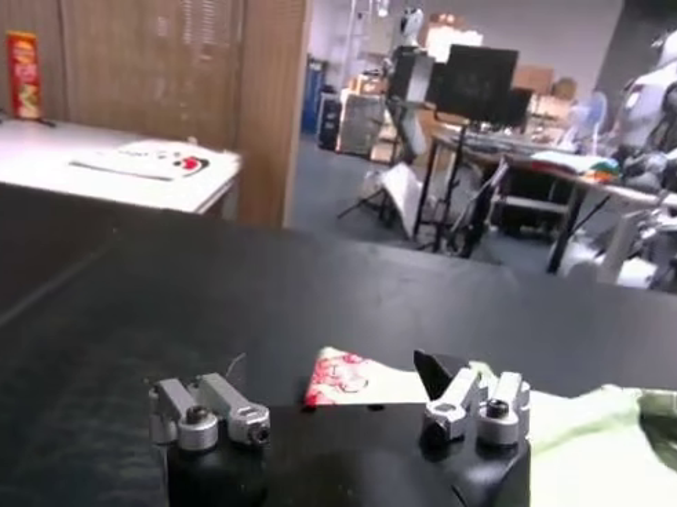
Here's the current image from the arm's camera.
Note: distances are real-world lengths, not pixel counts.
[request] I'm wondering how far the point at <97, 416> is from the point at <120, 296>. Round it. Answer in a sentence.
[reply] It comes to 16 centimeters.
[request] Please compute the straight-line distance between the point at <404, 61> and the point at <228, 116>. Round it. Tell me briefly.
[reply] About 191 centimeters apart.
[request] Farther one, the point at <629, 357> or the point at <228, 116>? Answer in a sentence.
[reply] The point at <228, 116> is farther.
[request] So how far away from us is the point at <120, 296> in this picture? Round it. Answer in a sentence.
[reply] The point at <120, 296> sits about 41 centimeters away.
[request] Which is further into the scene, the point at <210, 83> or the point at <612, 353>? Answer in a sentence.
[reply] The farther one is the point at <210, 83>.
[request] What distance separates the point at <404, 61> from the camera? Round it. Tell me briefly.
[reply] Somewhere near 295 centimeters.
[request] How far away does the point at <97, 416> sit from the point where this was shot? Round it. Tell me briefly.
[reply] 28 centimeters, roughly.
